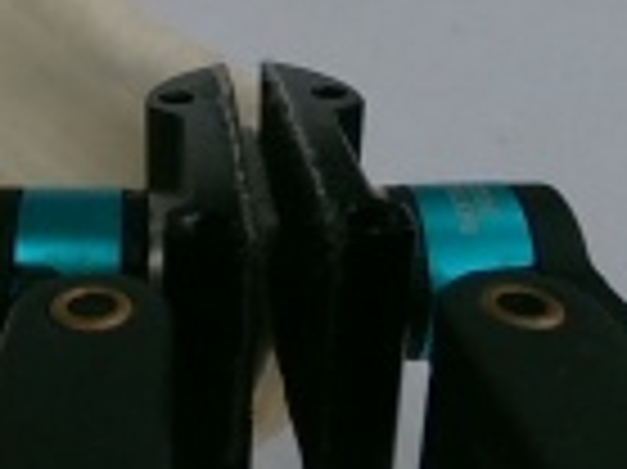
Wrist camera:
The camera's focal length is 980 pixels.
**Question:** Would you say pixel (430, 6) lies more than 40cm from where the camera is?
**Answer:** nope

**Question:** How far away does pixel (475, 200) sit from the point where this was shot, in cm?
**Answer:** about 8.4cm

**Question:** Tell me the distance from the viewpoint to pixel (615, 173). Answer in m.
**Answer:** about 0.189m

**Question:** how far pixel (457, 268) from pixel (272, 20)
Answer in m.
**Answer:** about 0.109m

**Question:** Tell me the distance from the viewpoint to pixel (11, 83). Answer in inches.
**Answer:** about 3.9in

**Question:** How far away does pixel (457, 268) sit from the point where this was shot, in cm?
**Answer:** about 8.2cm

